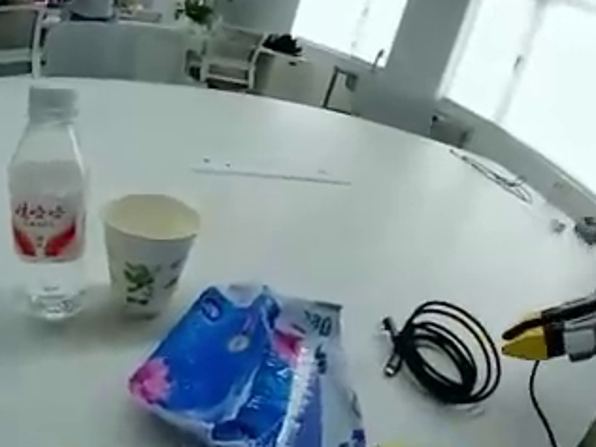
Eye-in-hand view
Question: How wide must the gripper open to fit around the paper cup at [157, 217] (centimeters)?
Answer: 5.8 cm

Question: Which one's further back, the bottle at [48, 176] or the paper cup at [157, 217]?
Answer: the paper cup

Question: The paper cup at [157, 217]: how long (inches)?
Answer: 3.8 in

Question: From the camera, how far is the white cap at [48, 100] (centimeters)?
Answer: 19.3 cm

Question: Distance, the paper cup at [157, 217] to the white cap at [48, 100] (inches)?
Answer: 5.1 in

